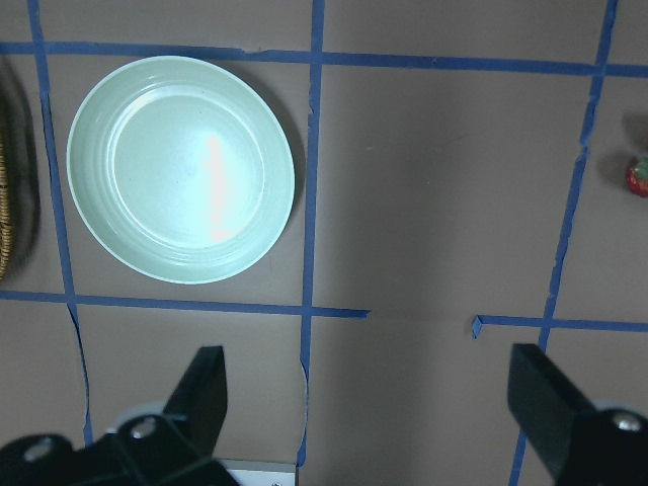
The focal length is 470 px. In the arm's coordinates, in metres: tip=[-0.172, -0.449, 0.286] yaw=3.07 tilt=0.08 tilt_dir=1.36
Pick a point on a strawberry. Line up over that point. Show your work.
Strawberry: at (633, 179)
Spot straight below the gripper: (354, 195)
Offset right in the image ≈ 0.238 m
Offset up in the image ≈ 0.013 m
Image right, in the arm's axes = (cos(yaw), sin(yaw)) = (cos(3.07), sin(3.07)) = (-0.997, 0.072)
Image up, in the arm's axes = (-sin(yaw), cos(yaw)) = (-0.072, -0.997)
Move = offset right × image right + offset up × image up = 0.238 × (-0.997, 0.072) + 0.013 × (-0.072, -0.997) = (-0.238, 0.004) m
New position = tip + move = (-0.172, -0.449) + (-0.238, 0.004) = (-0.410, -0.445) m
Distance to move = √((-0.238)² + 0.004²) = 0.238 m
Already lined up (within 0.02 m)? 0.238 ≥ 0.02, so no
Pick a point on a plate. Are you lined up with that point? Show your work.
Plate: at (180, 171)
Spot straight below the gripper: (354, 195)
Offset right in the image ≈ -0.155 m
Offset up in the image ≈ 0.026 m
Image right, in the arm's axes = (cos(yaw), sin(yaw)) = (cos(3.07), sin(3.07)) = (-0.997, 0.072)
Image up, in the arm's axes = (-sin(yaw), cos(yaw)) = (-0.072, -0.997)
Move = offset right × image right + offset up × image up = -0.155 × (-0.997, 0.072) + 0.026 × (-0.072, -0.997) = (0.153, -0.037) m
New position = tip + move = (-0.172, -0.449) + (0.153, -0.037) = (-0.019, -0.486) m
Distance to move = √(0.153² + (-0.037)²) = 0.157 m
Lined up (within 0.02 m)? 0.157 ≥ 0.02, so no
